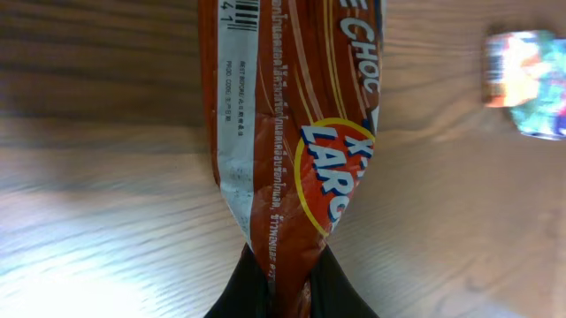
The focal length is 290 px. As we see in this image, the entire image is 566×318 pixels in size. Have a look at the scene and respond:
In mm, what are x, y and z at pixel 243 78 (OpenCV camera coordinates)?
(-9, -20, 72)

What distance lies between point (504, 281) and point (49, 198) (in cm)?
59.6

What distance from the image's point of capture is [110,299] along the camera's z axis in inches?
5.28

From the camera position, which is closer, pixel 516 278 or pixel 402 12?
pixel 402 12

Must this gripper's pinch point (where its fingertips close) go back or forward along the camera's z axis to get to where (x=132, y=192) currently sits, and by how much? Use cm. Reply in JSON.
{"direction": "forward", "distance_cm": 4.0}

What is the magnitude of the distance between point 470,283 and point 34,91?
48.0 cm

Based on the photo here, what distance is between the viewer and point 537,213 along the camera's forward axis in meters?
0.53

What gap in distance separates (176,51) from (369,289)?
0.781 feet

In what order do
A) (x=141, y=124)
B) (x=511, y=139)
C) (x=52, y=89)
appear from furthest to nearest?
(x=511, y=139) > (x=141, y=124) > (x=52, y=89)

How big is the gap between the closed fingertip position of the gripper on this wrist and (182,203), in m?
0.08

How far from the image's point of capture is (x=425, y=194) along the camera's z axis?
29.0 centimetres

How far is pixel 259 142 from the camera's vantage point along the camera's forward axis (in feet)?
0.24

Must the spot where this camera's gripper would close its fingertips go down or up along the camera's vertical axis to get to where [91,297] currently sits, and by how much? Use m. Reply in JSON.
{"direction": "down", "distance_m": 0.029}

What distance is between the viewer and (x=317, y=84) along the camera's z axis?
0.07 metres

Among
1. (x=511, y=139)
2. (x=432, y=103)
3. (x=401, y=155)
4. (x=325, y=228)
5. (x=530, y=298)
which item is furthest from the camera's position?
(x=530, y=298)

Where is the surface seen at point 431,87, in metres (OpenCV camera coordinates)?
(0.146, -0.069, 0.276)

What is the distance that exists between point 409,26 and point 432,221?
0.20 m

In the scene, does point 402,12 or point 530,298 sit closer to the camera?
point 402,12

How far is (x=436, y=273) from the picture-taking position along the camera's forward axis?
0.32 metres

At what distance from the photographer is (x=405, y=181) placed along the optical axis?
267mm

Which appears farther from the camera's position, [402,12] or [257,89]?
[402,12]

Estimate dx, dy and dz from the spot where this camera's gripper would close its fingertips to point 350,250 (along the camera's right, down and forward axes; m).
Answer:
(0.057, 0.040, 0.136)

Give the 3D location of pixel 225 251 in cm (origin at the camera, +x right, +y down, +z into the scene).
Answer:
(-3.2, 5.4, 16.7)

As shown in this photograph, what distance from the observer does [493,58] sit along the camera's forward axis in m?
0.33

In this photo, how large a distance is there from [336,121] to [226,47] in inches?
1.30

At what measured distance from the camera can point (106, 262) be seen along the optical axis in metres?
0.13
